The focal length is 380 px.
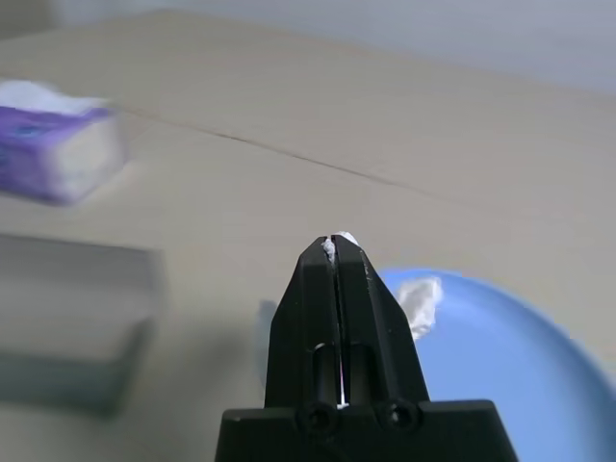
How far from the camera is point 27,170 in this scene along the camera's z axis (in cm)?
33.6

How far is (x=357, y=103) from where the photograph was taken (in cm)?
63.4

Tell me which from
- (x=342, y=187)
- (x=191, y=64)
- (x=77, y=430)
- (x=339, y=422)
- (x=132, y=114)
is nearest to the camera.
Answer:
(x=339, y=422)

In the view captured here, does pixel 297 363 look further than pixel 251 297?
No

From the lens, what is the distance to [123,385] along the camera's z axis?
22.5 centimetres

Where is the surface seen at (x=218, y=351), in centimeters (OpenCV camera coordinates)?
(-5.6, 8.2, 25.6)

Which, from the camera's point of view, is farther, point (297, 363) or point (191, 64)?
point (191, 64)

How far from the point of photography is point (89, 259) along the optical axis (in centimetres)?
30.0

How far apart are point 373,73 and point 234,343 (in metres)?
0.68

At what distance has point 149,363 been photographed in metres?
0.24

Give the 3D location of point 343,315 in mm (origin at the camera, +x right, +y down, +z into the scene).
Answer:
(10, 20, 91)

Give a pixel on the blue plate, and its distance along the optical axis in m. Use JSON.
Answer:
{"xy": [500, 366], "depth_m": 0.254}

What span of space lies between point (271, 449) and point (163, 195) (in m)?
0.36

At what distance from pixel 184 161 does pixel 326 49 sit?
1.979ft

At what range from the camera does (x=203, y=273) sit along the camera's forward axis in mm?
309

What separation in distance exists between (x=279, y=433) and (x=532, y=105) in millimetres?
823

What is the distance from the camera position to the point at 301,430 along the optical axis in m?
0.06

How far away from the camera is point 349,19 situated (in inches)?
32.66
